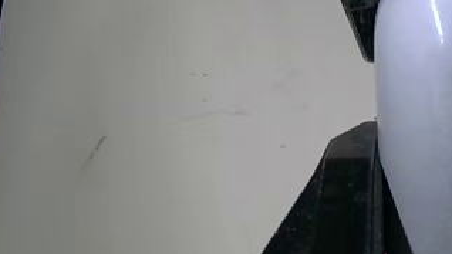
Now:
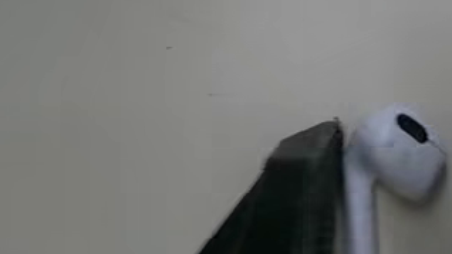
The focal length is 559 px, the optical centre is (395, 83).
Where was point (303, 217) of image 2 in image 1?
on the gripper
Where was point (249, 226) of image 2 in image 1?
on the gripper
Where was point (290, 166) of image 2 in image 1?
on the gripper
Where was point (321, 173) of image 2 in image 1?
on the gripper
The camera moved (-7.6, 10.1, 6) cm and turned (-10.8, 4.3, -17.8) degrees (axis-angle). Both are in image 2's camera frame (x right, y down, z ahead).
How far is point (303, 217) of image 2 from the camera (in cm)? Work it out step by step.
In image 1: it moves with the camera, so can't triangulate
Depth: about 7.5 cm
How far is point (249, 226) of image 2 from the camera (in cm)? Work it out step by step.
In image 1: it moves with the camera, so can't triangulate
Depth: about 7.3 cm
